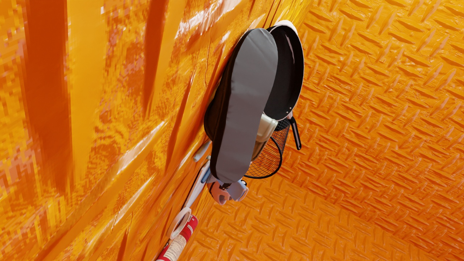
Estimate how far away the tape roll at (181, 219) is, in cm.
88.8
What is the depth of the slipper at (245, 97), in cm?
57.8
